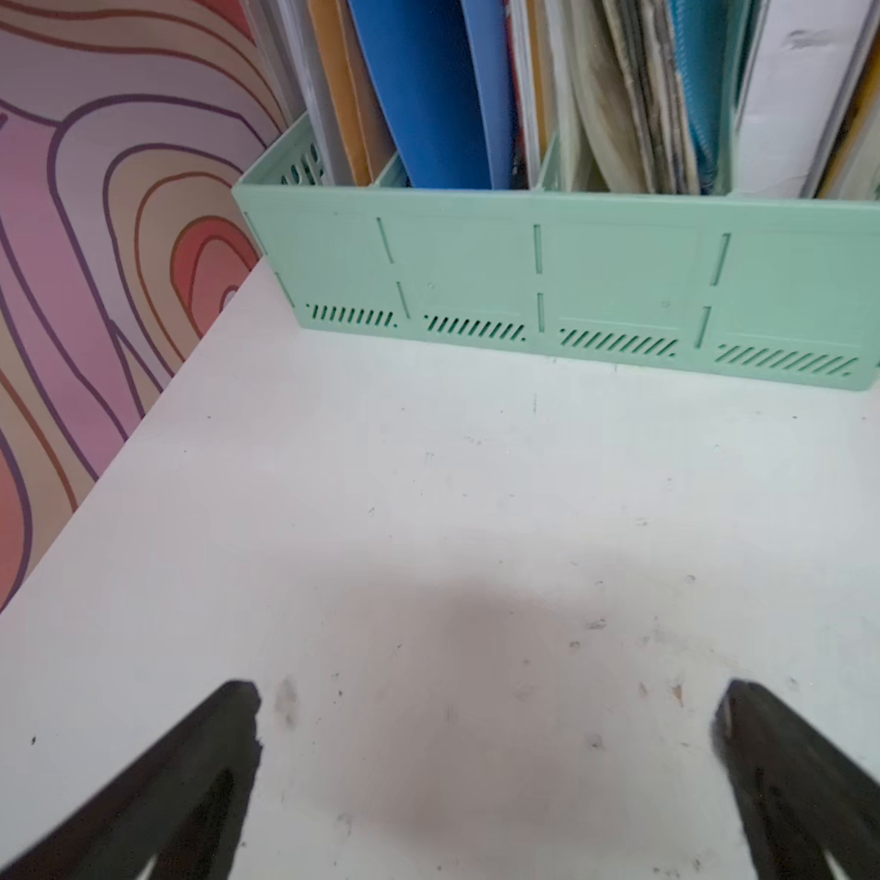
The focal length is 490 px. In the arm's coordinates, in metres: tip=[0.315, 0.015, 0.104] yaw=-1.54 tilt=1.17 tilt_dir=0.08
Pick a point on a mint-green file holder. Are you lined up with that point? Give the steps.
Mint-green file holder: at (605, 266)
Going straight down, the gripper lands at: (520, 781)
Gap right in the picture ≈ 0.050 m
Gap up in the picture ≈ 0.177 m
Picture right, in the arm's axes = (cos(yaw), sin(yaw)) = (cos(-1.54), sin(-1.54)) = (0.031, -1.000)
Picture up, in the arm's axes = (-sin(yaw), cos(yaw)) = (1.000, 0.031)
Move = gap right · picture right + gap up · picture up = 0.050 · (0.031, -1.000) + 0.177 · (1.000, 0.031) = (0.179, -0.045) m
Target = tip + move = (0.315, 0.015) + (0.179, -0.045) = (0.494, -0.030) m
Distance to move = √(0.179² + (-0.045)²) = 0.185 m
Lined up (within 0.02 m)? 0.185 ≥ 0.02, so no
